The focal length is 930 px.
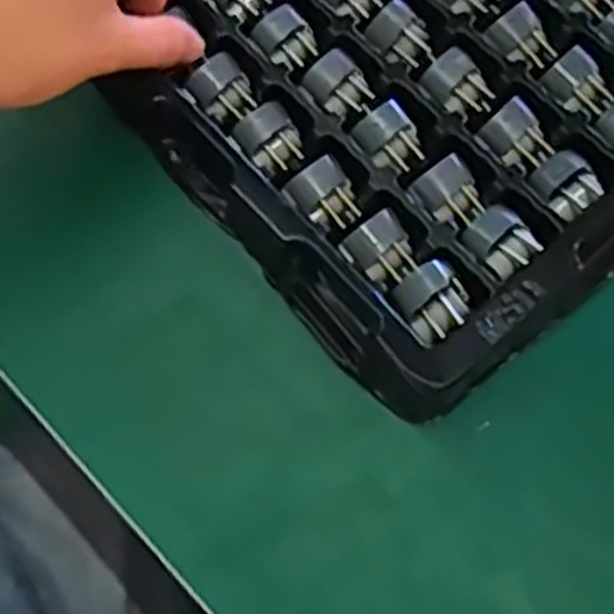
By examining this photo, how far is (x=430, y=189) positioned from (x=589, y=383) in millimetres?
97

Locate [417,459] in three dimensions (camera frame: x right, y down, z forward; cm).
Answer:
(4.1, 5.6, 35.3)

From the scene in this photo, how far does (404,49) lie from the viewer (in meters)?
0.392

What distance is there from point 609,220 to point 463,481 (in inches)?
4.47

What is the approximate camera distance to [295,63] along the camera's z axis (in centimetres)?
39.2

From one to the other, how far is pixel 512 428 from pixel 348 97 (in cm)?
15.0

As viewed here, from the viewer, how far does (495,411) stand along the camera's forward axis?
0.359 metres

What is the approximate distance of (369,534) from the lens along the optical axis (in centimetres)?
34.5

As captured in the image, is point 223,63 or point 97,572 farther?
point 97,572

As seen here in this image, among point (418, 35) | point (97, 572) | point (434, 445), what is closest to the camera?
point (434, 445)

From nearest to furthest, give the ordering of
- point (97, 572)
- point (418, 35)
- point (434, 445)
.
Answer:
point (434, 445) → point (418, 35) → point (97, 572)

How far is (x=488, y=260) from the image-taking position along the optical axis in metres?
0.356

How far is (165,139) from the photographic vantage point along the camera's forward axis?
1.292ft

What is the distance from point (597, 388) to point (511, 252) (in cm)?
6.2

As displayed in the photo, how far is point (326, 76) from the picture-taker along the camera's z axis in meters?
0.385

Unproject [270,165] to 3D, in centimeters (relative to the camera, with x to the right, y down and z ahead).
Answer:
(-1.5, -5.8, 37.7)

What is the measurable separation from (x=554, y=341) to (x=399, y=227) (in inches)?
2.97

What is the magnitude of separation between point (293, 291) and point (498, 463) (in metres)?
0.102

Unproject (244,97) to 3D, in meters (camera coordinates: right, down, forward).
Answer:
(-0.027, -0.090, 0.391)

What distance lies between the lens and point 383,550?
34.3 centimetres

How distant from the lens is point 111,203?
45.1 centimetres

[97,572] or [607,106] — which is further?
[97,572]
